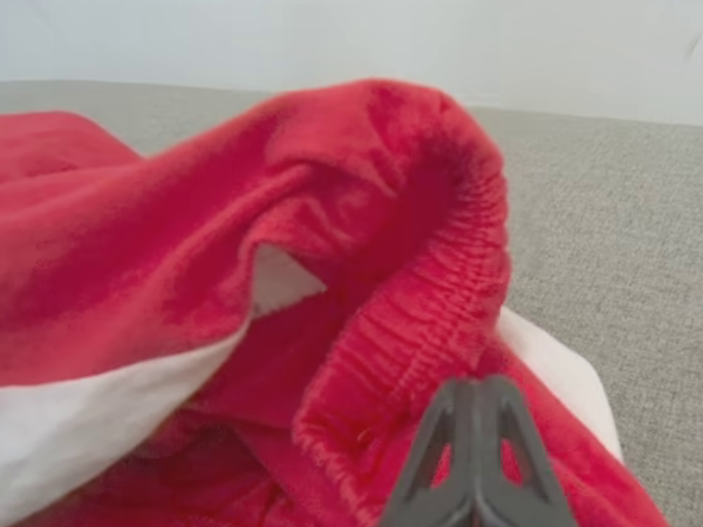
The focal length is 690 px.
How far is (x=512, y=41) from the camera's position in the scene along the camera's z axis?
1.736ft

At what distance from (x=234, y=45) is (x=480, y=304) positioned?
574 millimetres

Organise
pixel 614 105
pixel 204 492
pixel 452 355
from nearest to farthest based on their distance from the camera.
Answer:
pixel 452 355 → pixel 204 492 → pixel 614 105

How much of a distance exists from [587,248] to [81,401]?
0.161 metres

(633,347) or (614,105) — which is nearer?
(633,347)

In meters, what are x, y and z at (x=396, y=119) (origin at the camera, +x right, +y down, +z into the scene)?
(0.009, -0.025, 0.129)

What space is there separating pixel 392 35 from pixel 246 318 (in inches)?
19.02

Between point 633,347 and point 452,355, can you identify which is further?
point 633,347

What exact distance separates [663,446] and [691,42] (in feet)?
1.308

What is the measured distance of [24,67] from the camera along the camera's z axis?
0.789 m

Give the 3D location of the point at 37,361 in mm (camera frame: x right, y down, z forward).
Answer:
(-58, 19, 143)

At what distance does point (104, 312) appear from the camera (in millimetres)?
141

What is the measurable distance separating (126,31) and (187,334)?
0.635 m

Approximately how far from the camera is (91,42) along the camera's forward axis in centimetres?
73.3

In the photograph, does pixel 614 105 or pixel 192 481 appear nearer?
pixel 192 481

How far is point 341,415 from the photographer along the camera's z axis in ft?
0.426

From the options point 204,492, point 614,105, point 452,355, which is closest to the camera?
point 452,355

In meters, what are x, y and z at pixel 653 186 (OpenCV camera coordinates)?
(0.119, -0.032, 0.265)

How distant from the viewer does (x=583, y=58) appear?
1.653 feet

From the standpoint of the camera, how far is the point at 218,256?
0.441 ft

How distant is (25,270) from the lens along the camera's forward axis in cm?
14.3

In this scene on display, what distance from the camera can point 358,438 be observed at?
0.129 m
